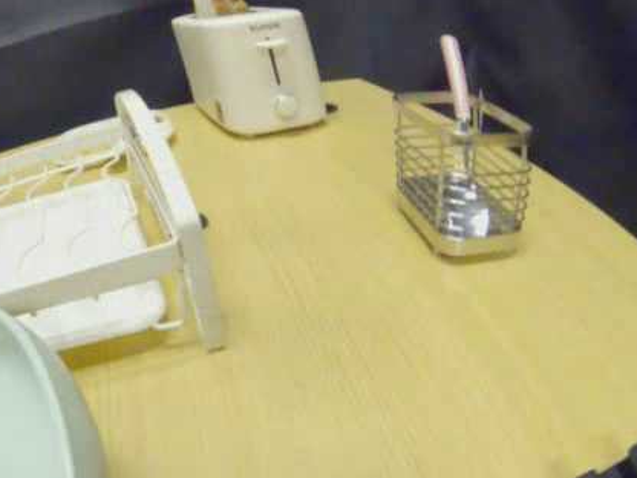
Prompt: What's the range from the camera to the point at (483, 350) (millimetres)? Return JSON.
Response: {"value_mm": 303}

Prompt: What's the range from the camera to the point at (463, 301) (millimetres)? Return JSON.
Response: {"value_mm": 346}

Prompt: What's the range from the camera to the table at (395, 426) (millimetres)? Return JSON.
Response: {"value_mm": 249}

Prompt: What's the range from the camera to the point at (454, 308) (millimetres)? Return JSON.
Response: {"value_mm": 340}

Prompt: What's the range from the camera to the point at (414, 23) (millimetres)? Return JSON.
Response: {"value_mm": 949}

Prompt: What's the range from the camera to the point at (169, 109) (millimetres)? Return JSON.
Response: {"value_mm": 823}

